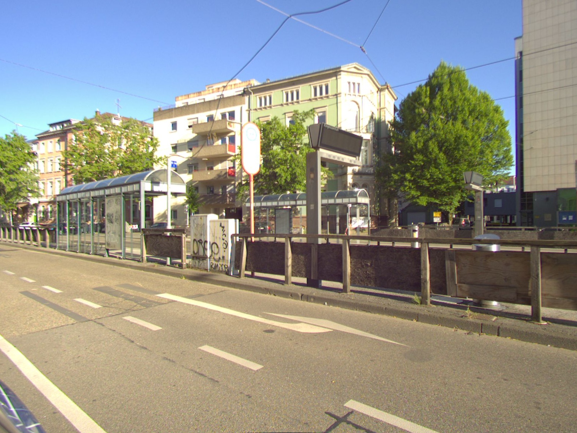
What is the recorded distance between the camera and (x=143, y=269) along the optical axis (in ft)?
33.7

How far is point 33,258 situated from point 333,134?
13.7 meters

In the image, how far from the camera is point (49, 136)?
5884 cm

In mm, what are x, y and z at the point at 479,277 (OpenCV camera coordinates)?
(2683, 831, 5058)

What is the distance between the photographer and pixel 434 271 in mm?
5486

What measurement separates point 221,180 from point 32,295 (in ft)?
114

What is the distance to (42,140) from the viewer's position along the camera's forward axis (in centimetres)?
6035

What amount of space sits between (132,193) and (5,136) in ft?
193

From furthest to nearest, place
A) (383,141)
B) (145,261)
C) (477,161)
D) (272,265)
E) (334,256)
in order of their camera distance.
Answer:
(383,141) > (477,161) > (145,261) > (272,265) > (334,256)

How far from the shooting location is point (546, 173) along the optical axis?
3259cm

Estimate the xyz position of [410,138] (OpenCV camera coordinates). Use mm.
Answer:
(10220, -6316, 30043)

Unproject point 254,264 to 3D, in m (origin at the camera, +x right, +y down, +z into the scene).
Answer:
(-0.75, 1.06, 8.12)

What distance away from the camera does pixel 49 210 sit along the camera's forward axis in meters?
59.5

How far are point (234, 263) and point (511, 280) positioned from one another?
588 cm

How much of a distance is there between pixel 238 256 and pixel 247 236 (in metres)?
0.65

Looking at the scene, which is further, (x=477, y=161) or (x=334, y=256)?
(x=477, y=161)

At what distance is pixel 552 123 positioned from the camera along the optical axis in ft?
106

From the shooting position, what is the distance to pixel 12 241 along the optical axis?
2285 cm

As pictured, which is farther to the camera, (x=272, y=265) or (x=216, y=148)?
(x=216, y=148)

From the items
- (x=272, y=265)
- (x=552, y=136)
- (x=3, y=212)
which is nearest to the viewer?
(x=272, y=265)

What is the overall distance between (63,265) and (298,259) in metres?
9.46

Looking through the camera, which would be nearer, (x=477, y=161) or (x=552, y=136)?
(x=477, y=161)

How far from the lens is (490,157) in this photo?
28.2 meters
